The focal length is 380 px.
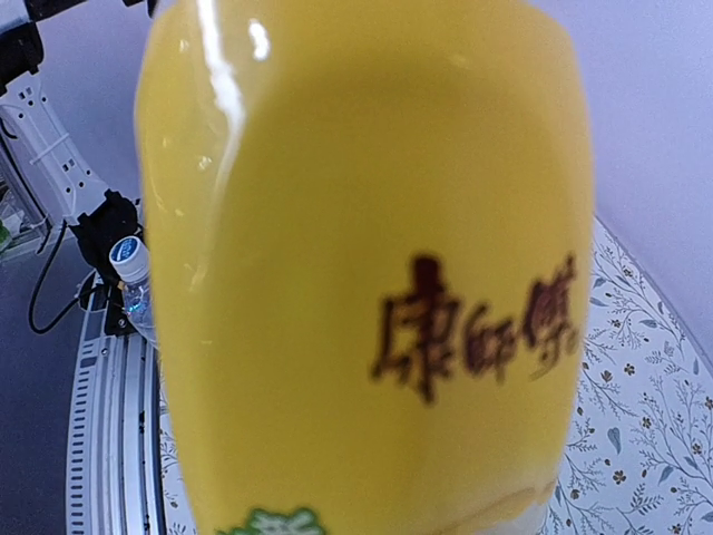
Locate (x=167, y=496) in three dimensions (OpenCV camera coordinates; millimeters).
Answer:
(-197, 239, 310)

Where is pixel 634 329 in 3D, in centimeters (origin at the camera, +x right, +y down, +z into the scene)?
(38.0, 8.7, 42.1)

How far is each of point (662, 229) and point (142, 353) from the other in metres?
0.764

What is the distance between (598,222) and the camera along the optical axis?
56.6 centimetres

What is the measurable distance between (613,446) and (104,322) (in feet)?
2.209

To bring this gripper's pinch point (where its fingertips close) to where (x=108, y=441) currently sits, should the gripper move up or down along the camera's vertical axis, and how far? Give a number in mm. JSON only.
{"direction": "down", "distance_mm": 152}

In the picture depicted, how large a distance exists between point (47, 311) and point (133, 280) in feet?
1.284

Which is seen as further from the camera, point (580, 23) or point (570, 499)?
point (580, 23)

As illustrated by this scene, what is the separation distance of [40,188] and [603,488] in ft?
3.205

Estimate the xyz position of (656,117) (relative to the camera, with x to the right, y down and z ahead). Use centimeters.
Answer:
(44.1, -21.8, 41.0)

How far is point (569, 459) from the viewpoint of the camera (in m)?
0.323

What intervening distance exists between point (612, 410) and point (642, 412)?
46 millimetres

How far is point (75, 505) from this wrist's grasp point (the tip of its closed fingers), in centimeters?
43.4

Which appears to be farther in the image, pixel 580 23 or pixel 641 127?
pixel 580 23

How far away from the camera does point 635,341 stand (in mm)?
409

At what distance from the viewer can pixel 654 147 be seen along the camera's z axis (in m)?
0.430

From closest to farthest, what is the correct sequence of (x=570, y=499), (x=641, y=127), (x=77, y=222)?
(x=570, y=499)
(x=77, y=222)
(x=641, y=127)

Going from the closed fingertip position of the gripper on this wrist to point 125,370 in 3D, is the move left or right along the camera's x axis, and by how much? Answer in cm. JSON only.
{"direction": "left", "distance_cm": 29.7}

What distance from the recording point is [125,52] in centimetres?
46.0

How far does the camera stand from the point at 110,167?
588 mm

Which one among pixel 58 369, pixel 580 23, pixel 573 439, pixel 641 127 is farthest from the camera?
pixel 580 23

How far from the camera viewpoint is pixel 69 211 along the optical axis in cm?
36.1

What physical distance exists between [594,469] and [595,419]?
60 mm

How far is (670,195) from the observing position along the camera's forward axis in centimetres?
42.4

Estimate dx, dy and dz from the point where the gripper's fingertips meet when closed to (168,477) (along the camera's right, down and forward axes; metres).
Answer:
(-0.201, 0.171, 0.231)

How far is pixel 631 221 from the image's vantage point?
516 mm

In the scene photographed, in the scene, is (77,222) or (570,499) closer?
(570,499)
